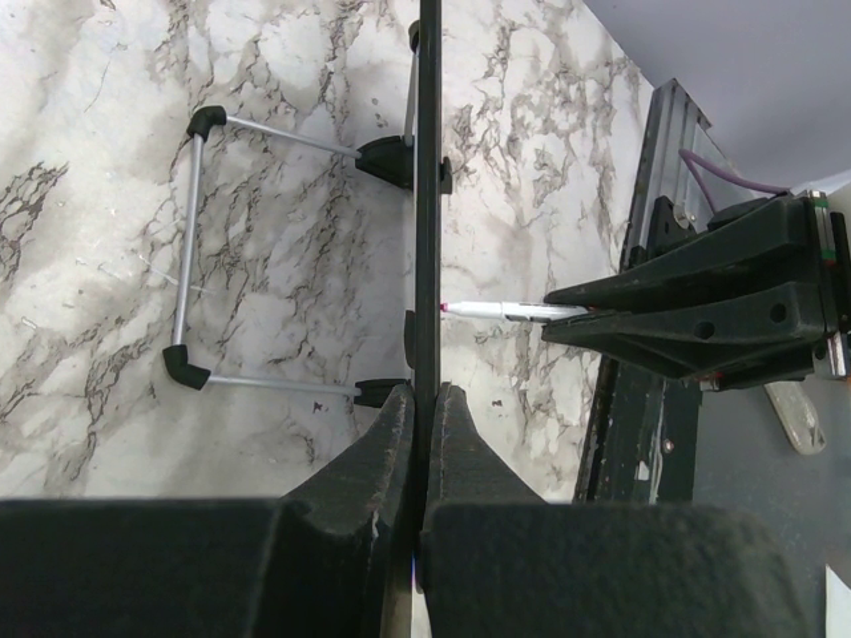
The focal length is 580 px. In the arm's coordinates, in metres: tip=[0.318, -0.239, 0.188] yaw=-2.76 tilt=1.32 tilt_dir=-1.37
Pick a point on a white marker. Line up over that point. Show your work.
White marker: at (511, 311)
Where the gripper would land: (223, 476)
Offset right in the image ~ 0.102 m
Offset up in the image ~ 0.080 m
Image right, in the arm's axes = (cos(yaw), sin(yaw)) = (cos(-2.76), sin(-2.76)) = (-0.928, -0.372)
Image up, in the arm's axes = (-sin(yaw), cos(yaw)) = (0.372, -0.928)
Move = offset right * image right + offset up * image up = 0.102 * (-0.928, -0.372) + 0.080 * (0.372, -0.928) = (-0.065, -0.112) m
New position = tip + move = (0.318, -0.239) + (-0.065, -0.112) = (0.253, -0.351) m
Distance to move = sqrt((-0.065)**2 + (-0.112)**2) = 0.129 m
Already lined up (within 0.02 m)? 0.129 >= 0.02, so no
